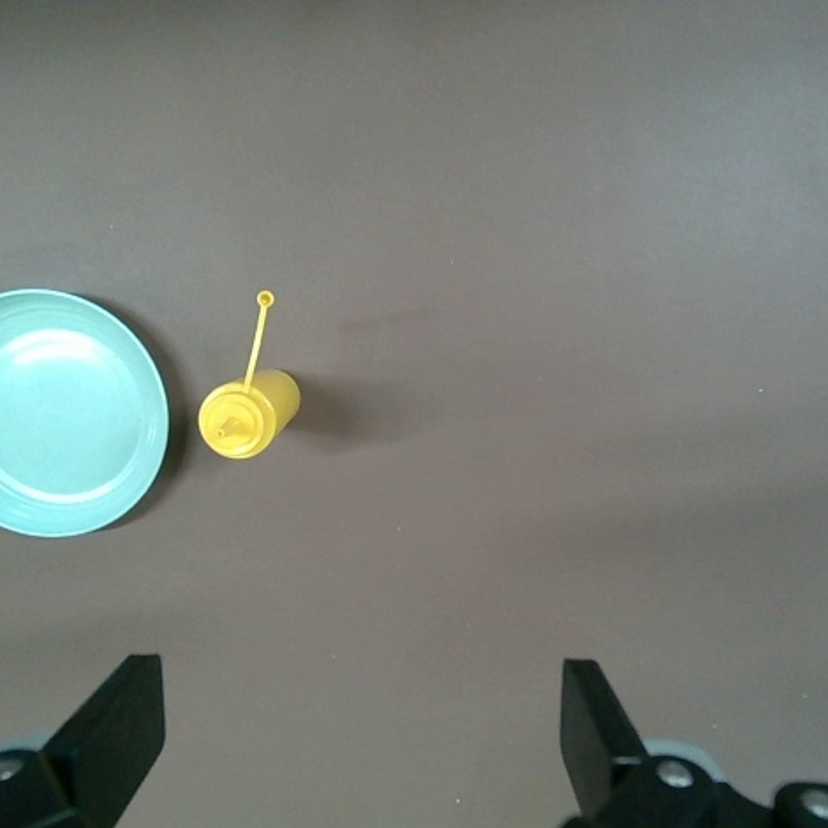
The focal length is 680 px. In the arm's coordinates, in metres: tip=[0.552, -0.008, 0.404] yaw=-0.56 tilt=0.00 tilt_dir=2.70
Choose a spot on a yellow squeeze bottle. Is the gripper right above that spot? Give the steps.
Yellow squeeze bottle: pixel (242, 414)
Where the gripper would land: (397, 440)
Gap right in the picture ≈ -0.091 m
Gap up in the picture ≈ 0.038 m
Picture right, in the arm's axes = (cos(yaw), sin(yaw)) = (cos(-0.56), sin(-0.56)) = (0.847, -0.531)
Picture up, in the arm's axes = (-sin(yaw), cos(yaw)) = (0.531, 0.847)
Move = gap right · picture right + gap up · picture up = -0.091 · (0.847, -0.531) + 0.038 · (0.531, 0.847) = (-0.057, 0.081) m
Target = tip + move = (0.552, -0.008) + (-0.057, 0.081) = (0.495, 0.073) m
Length of the move = √((-0.057)² + 0.081²) = 0.099 m
Lined up (within 0.02 m)? 0.099 ≥ 0.02, so no
